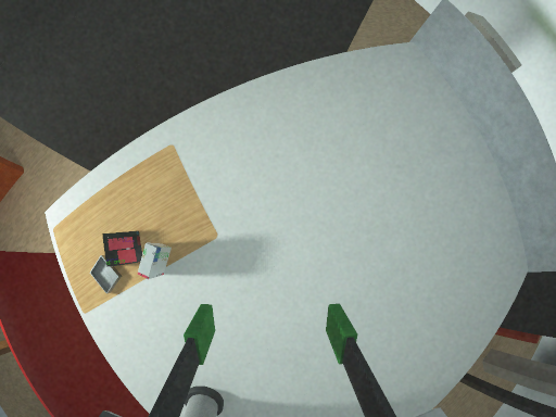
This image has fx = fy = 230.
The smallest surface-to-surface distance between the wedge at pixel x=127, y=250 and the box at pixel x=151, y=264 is 2.8 centimeters.
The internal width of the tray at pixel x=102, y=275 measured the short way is 5.3 centimeters.
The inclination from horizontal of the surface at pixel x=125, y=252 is 42°.
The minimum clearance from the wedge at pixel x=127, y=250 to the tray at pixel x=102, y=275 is 1.6 centimeters.
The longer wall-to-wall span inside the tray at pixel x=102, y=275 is 6.2 centimeters.
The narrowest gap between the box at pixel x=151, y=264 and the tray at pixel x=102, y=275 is 8.4 centimeters.
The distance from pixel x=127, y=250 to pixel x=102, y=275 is 10.7 centimeters.
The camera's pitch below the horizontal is 78°.
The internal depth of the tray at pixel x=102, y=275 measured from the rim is 1.3 centimeters.
